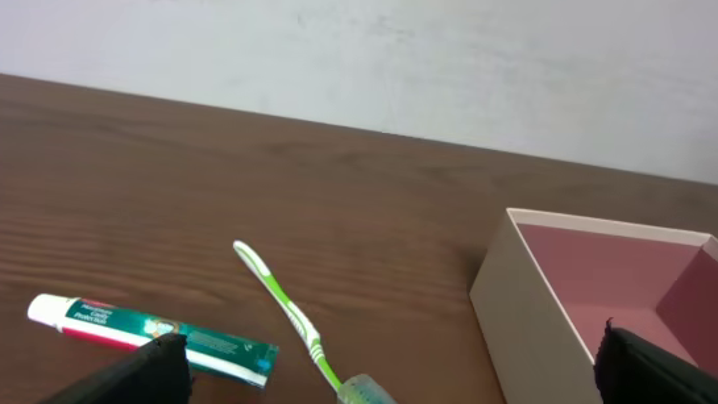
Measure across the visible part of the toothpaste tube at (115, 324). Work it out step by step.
Physical span ≈ 14.8 cm
Endpoints: (31, 301), (270, 367)
Span in the image = √((270 − 31)² + (367 − 301)²) = 248 px
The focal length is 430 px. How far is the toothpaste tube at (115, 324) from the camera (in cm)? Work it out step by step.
Distance = focal length × physical span / span in the image = 430 × 14.8 / 248 = 25.7 cm
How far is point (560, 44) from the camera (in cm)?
57.7
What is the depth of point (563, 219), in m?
0.332
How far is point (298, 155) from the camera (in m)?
0.512
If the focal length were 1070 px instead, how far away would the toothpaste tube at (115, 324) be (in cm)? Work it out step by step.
Distance = focal length × physical span / span in the image = 1070 × 14.8 / 248 = 63.9 cm
